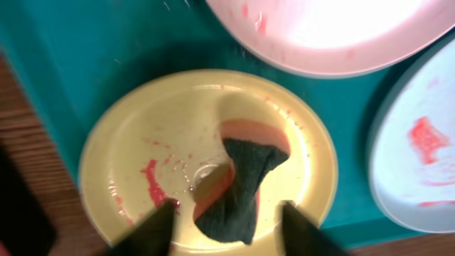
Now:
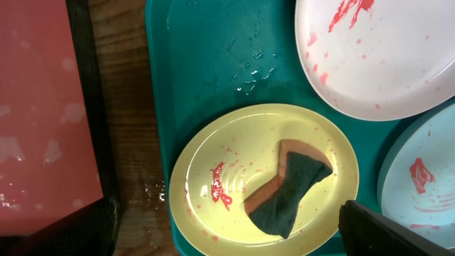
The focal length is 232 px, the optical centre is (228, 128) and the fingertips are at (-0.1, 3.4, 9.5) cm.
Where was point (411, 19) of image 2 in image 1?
out of view
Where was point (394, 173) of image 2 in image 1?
[389, 141]
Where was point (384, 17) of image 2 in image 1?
out of view
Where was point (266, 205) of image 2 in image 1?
[214, 209]
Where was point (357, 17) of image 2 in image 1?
out of view
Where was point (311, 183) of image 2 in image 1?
[262, 176]
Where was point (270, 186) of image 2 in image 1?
[220, 182]
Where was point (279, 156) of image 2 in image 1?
[222, 142]
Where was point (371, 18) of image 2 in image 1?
out of view
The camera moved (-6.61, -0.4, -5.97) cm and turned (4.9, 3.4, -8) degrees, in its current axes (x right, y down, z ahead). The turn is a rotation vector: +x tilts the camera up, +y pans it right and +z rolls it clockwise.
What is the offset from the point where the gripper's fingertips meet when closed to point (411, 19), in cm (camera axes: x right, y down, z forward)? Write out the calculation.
Match in image 1: out of view, so can't triangulate
Depth ~ 19.4 cm
Right of the camera ~ 15.5 cm
Down from the camera ~ -9.3 cm
Offset = (right, down, depth) - fingertips = (15.5, -9.3, 19.4) - (-0.1, 3.4, 9.5) = (15.6, -12.7, 9.9) cm
Would closing now pinch that exact spot? no
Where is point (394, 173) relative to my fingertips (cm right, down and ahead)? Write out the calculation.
Match in image 1: (389, 141)
Lens distortion: small
With the camera's turn undone = (389, 141) rotated by (-4.9, -3.4, 8) degrees = (367, 181)
Parallax in x = 367 - 394 = -27 px
Pixels from centre = 367 - 228 = 139 px
Depth = (focal length * move right - pixels from centre * move ahead) / parallax = (232 * (-6.61) - 139 * (-5.97)) / (-27) = (-1533.52 - (-829.83)) / (-27) = -703.69 / (-27) = 26.1 cm
Right of the camera ~ 19.0 cm
Down from the camera ~ 5.0 cm
Offset = (right, down, depth) - fingertips = (19.0, 5.0, 26.1) - (-0.1, 3.4, 9.5) = (19.1, 1.6, 16.6) cm
Would closing now pinch that exact spot? no
